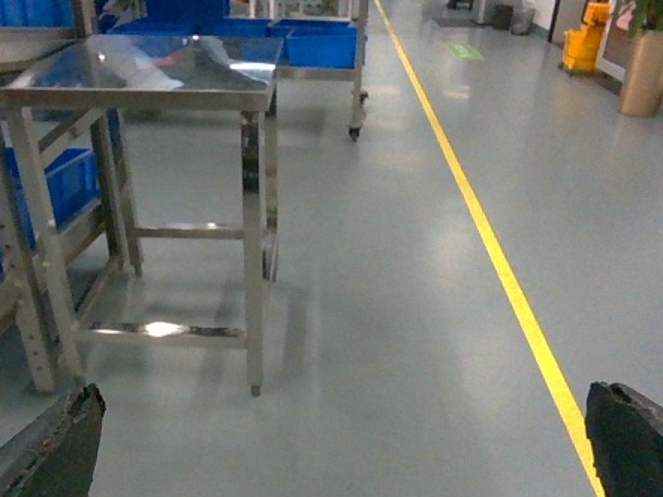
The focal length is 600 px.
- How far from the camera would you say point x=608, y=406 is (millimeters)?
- 99mm
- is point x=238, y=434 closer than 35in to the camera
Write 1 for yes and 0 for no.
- 0
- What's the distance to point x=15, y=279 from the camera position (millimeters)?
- 1311mm
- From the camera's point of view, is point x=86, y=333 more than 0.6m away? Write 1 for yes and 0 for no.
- 1
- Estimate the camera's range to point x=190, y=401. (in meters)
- 1.510m
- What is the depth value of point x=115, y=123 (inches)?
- 70.2in
